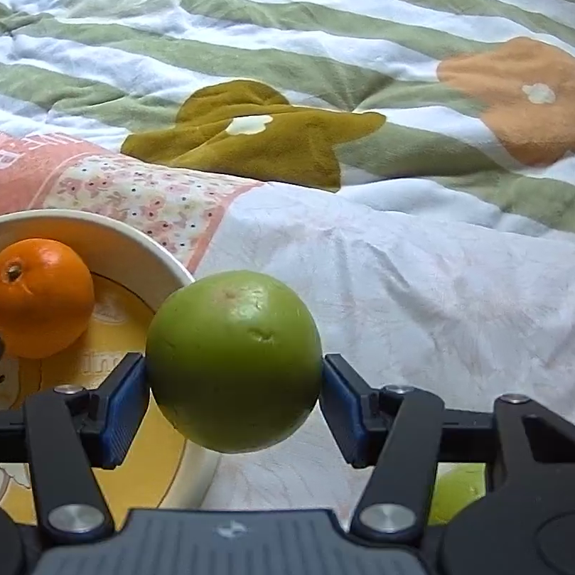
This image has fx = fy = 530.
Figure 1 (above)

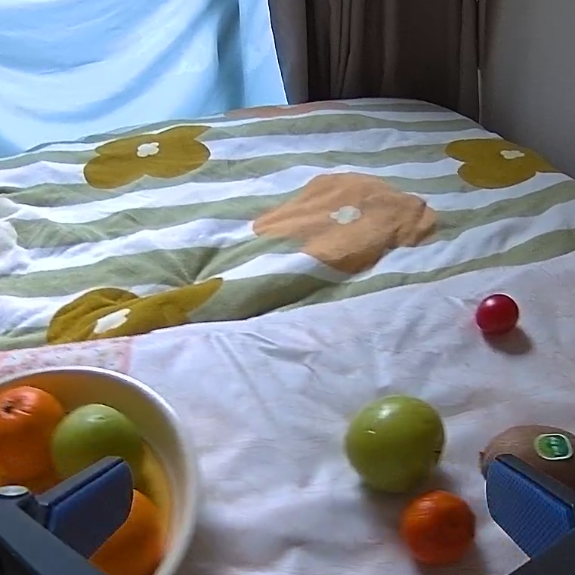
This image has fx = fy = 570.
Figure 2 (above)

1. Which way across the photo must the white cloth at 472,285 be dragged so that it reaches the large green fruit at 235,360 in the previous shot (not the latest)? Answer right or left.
Left.
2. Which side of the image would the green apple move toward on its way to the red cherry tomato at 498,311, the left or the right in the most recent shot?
Right.
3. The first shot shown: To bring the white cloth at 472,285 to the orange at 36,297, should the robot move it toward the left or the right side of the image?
Left.
